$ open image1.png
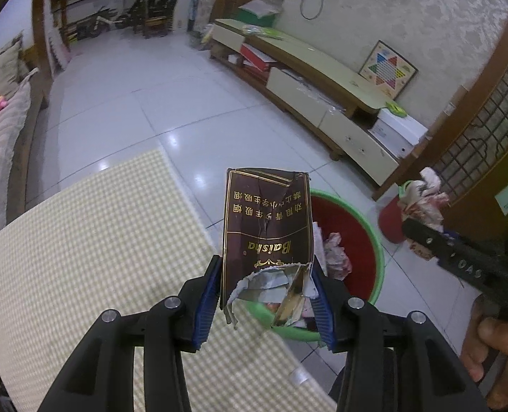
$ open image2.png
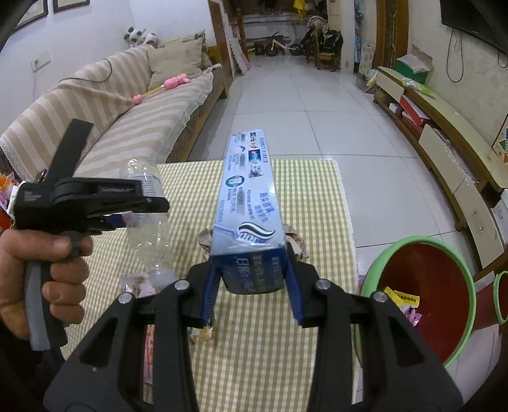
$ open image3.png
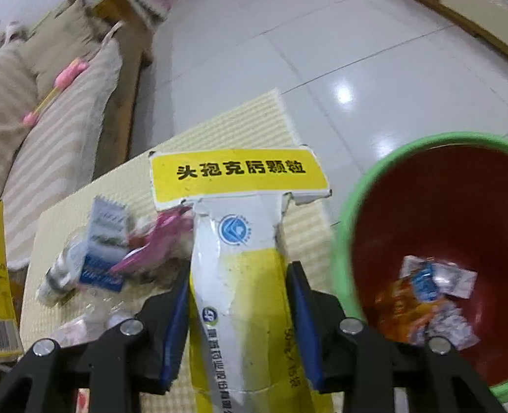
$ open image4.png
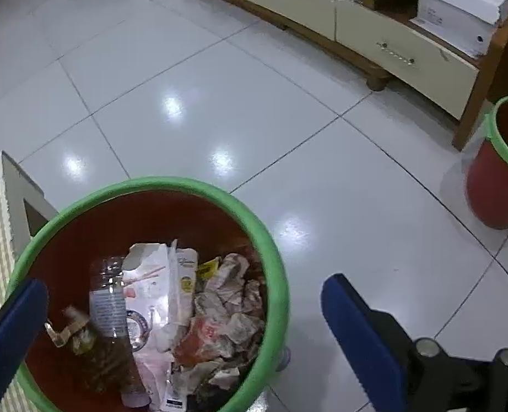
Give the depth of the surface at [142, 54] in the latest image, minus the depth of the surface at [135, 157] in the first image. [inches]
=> 33.2
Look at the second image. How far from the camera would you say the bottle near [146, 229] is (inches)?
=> 7.3
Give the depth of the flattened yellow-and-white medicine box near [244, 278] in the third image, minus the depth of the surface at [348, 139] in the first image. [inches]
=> -36.0
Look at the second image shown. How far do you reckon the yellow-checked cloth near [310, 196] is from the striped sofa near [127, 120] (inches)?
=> 43.6
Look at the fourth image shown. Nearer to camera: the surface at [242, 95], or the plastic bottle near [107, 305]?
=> plastic bottle near [107, 305]
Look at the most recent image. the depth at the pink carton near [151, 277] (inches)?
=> 11.9
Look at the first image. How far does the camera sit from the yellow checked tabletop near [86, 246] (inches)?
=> 10.1
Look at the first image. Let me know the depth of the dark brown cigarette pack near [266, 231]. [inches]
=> 4.3
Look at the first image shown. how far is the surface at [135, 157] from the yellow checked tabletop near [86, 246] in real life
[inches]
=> 7.2
